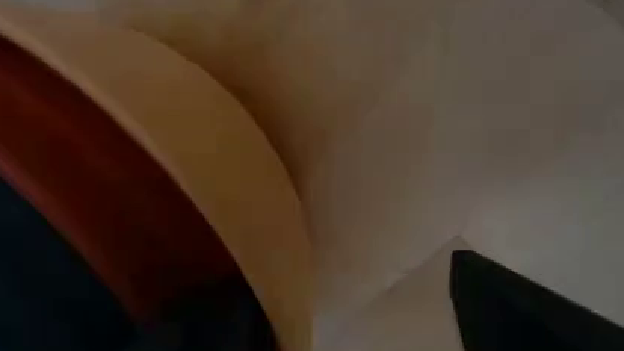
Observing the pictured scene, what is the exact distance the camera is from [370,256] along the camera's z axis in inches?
6.29

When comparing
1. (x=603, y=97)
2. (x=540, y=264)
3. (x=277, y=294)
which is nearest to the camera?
(x=277, y=294)

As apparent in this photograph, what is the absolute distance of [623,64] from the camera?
11.8 centimetres

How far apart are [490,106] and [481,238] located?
41 mm

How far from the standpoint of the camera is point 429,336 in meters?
0.166

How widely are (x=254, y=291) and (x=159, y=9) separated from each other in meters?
0.100

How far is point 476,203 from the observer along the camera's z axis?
5.61 inches

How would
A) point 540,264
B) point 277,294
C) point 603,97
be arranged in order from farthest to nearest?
point 540,264 → point 603,97 → point 277,294

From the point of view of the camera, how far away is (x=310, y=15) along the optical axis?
13.5cm

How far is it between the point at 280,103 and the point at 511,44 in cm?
6.6

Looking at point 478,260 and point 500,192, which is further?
point 500,192

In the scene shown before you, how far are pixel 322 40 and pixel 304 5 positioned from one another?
10 millimetres

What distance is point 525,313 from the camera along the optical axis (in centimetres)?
7.3

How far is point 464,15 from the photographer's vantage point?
0.124 metres

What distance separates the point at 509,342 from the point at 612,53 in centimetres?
8.0

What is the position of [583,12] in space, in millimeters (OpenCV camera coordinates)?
(65, -39, 116)

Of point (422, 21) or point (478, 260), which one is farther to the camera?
point (422, 21)

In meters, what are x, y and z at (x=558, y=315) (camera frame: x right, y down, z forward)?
(0.037, 0.021, 0.072)

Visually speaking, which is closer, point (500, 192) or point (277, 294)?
point (277, 294)

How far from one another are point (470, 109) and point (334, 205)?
51mm

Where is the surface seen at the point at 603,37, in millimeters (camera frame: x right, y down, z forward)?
(70, -33, 117)

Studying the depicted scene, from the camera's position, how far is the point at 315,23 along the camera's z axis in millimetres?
136

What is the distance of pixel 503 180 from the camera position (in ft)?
0.452
